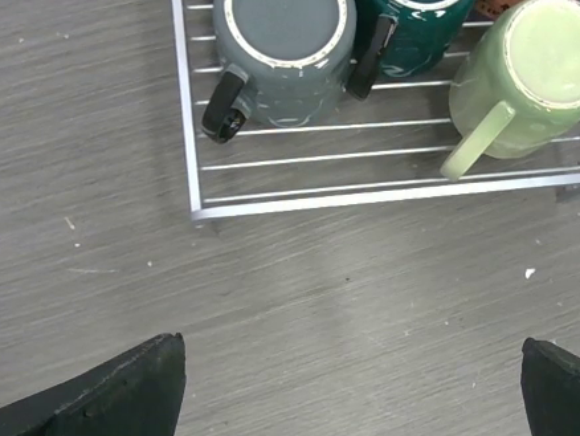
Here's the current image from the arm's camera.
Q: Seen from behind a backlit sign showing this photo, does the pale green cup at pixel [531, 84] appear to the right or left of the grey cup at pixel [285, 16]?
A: Left.
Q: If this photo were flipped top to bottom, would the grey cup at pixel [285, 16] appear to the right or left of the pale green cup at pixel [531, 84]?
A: Left.
